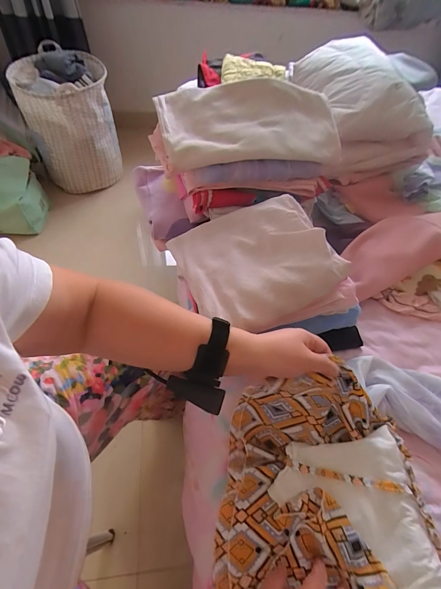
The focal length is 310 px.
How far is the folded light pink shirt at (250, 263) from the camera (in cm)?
50.8
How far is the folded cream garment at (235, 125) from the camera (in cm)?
59.6
